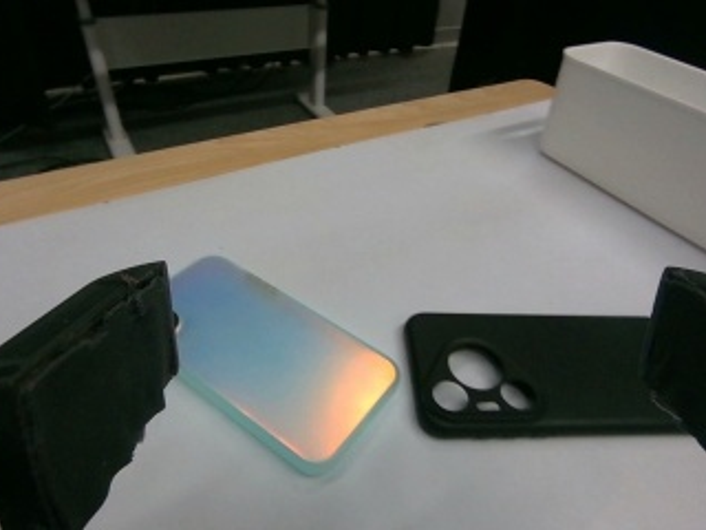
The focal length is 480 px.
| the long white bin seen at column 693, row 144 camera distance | 343mm |
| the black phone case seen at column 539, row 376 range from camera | 251mm |
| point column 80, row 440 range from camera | 64mm |
